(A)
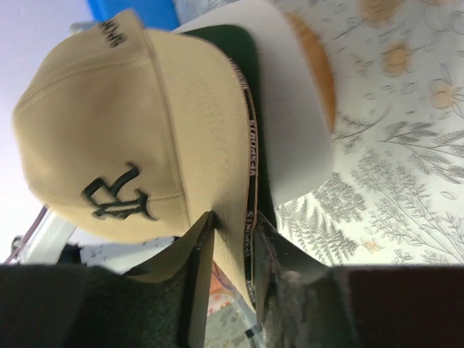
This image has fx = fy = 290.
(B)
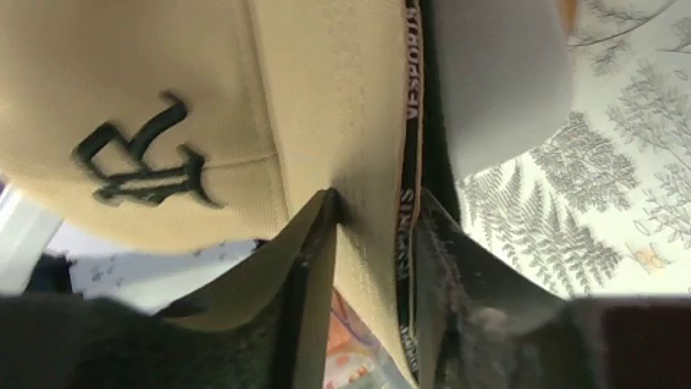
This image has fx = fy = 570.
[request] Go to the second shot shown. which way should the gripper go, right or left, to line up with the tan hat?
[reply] left
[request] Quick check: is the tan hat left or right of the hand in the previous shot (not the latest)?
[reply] left
